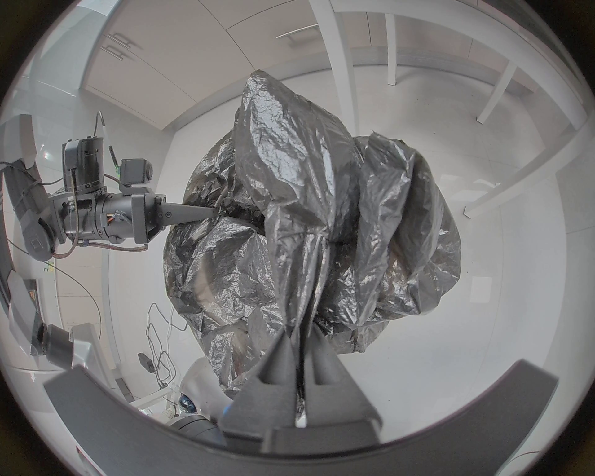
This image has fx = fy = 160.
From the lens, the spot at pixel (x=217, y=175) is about 17.1 centimetres away.
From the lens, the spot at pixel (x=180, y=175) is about 70.1 centimetres away.
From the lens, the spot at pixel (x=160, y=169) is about 80.8 centimetres away.
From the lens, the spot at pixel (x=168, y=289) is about 16.0 centimetres away.
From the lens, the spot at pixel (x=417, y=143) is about 34.0 centimetres away.
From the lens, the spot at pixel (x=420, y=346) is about 29.2 centimetres away.
